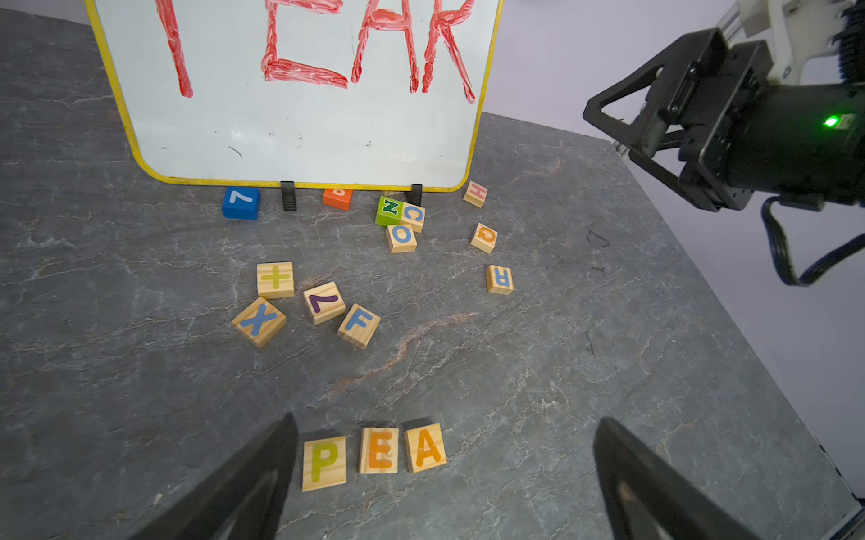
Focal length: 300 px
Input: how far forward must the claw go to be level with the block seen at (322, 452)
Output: 8.2 cm
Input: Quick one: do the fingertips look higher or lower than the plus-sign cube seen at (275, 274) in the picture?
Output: lower
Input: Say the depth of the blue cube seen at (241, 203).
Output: 31.4 cm
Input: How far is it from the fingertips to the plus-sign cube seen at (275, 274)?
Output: 24.7 cm
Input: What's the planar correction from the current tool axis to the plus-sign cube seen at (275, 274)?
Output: 15.1 cm to the left, 4.8 cm down
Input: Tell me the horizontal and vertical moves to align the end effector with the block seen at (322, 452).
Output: 8.5 cm to the left, 13.3 cm down
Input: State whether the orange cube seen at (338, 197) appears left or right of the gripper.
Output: left
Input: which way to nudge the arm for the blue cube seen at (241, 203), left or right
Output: left
